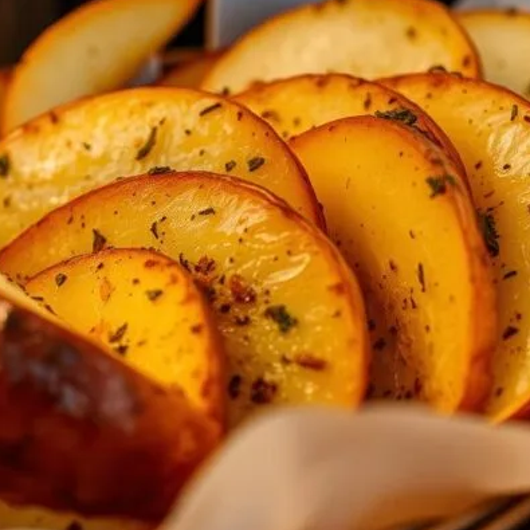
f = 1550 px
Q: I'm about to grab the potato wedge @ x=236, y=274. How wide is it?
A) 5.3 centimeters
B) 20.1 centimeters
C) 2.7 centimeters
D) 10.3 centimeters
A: A
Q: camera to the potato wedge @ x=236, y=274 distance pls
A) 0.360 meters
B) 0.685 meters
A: A
